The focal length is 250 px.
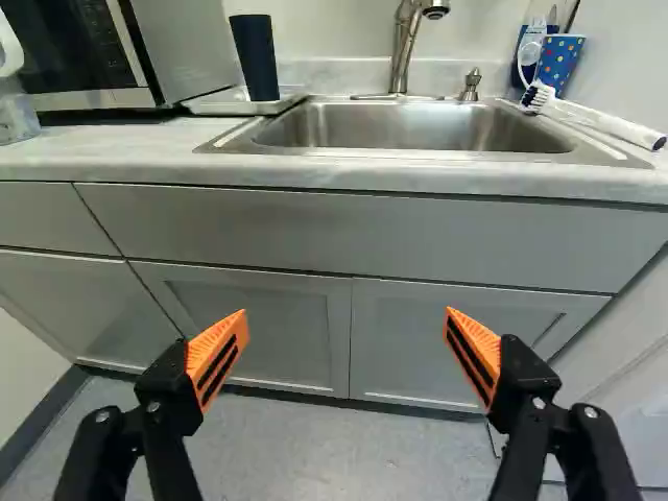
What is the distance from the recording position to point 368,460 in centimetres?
76.9

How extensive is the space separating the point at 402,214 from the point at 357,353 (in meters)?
0.423

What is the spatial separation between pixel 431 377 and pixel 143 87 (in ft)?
3.059

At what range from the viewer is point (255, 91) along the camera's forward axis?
0.576 m

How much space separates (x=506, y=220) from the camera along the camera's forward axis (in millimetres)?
346

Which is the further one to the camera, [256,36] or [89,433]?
[256,36]

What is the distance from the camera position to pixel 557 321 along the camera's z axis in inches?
18.71

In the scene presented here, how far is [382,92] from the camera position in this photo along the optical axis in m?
0.757

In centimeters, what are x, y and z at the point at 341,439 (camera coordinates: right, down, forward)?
(-0.4, 59.0, 81.1)

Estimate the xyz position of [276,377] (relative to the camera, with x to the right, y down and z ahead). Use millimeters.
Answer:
(-217, 381, 806)

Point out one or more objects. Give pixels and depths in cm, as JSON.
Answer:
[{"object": "white-handled brush", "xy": [605, 124], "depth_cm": 42.6}, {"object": "silver faucet", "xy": [406, 47], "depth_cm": 65.1}, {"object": "blue dotted cup", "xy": [558, 62], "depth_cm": 57.5}, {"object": "pale tray", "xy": [235, 104], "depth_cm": 52.6}, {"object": "sink", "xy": [388, 127], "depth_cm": 69.8}, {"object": "dark blue cup", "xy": [256, 57], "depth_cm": 52.9}]

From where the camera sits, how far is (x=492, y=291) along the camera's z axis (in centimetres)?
44.0

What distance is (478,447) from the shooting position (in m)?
0.796

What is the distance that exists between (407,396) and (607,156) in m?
0.754

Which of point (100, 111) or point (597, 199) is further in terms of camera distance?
point (100, 111)

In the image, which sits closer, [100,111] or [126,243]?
[126,243]

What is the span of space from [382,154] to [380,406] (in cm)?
86.6

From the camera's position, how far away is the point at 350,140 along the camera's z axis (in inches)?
28.62
